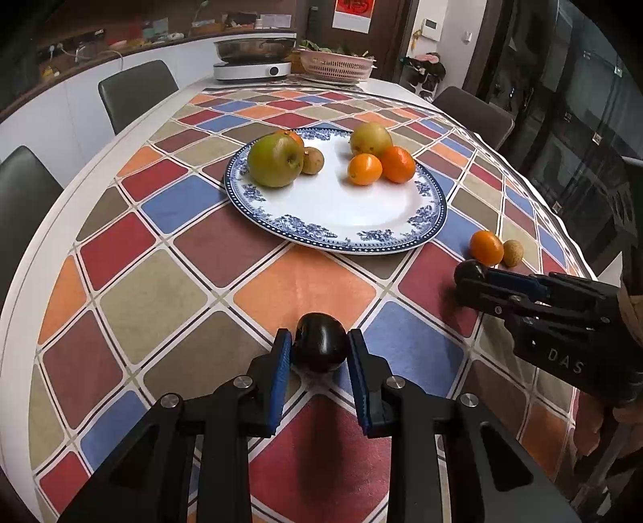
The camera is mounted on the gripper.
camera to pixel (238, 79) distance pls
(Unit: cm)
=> 50.7 cm
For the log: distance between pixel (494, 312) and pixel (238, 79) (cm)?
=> 76.3 cm
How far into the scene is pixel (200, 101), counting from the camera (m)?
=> 0.401 m
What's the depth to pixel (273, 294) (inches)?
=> 5.9 in
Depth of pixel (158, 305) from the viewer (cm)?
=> 13.3 cm
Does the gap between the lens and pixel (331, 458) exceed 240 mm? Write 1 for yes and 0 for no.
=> 0
